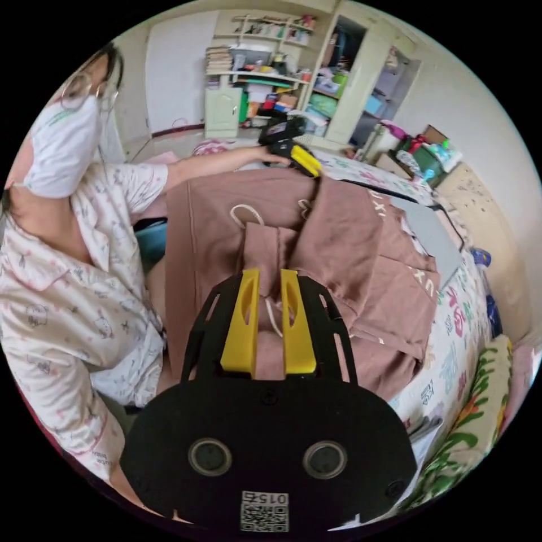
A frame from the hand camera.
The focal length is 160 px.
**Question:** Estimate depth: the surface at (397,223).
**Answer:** 19.9 in

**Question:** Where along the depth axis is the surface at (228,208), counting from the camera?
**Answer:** 14.9 in

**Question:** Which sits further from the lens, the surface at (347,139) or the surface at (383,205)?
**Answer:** The surface at (347,139)

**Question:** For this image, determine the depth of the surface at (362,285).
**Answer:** 12.6 in

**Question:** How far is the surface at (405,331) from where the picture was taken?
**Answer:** 11.7 in

